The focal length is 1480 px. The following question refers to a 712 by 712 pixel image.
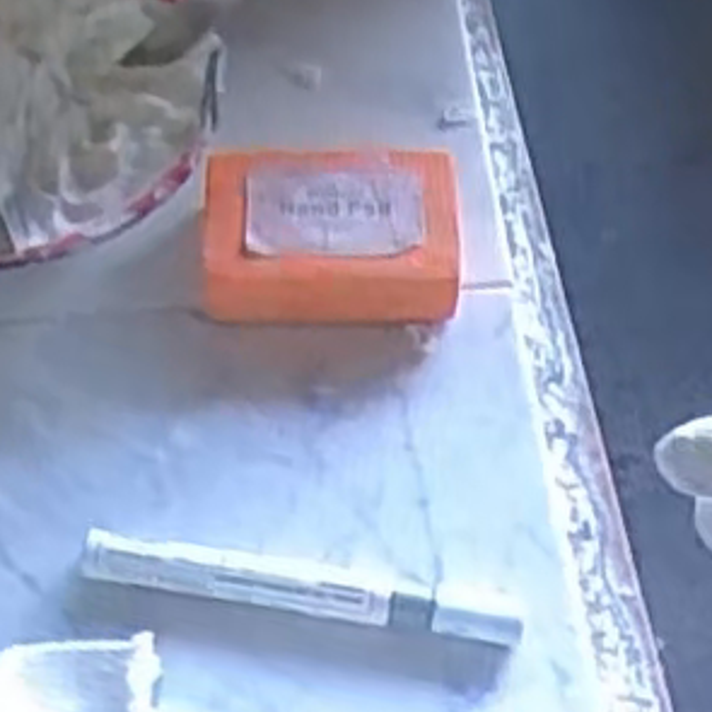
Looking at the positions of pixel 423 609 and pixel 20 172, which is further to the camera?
pixel 20 172

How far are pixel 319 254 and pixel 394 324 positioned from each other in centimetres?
4.0

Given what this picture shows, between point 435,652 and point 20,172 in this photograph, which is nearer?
point 435,652

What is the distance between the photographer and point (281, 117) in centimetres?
60.0

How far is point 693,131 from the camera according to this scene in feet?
5.340

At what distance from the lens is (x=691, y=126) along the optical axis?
162.8 cm

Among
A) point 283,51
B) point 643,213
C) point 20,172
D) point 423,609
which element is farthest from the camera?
point 643,213

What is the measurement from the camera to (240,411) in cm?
53.5

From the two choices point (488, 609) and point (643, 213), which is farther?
point (643, 213)

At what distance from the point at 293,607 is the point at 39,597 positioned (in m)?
0.085

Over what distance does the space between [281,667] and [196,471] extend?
0.248 ft

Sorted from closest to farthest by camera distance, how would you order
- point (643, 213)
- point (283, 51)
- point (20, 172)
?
1. point (20, 172)
2. point (283, 51)
3. point (643, 213)

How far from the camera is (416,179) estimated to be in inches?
21.65

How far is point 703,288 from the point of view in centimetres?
154.6

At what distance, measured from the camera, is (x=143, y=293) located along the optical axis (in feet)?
1.809

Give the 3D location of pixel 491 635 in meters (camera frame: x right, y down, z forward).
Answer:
(0.043, 0.089, 0.485)

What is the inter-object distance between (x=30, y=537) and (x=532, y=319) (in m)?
0.203

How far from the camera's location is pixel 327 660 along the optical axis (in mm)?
489

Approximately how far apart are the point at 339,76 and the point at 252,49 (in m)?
0.039

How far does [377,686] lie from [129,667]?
80 mm

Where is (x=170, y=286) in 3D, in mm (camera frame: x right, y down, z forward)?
(-70, -26, 553)

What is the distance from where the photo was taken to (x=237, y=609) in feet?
1.611

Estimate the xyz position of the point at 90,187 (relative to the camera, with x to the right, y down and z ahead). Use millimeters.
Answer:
(-97, -62, 537)
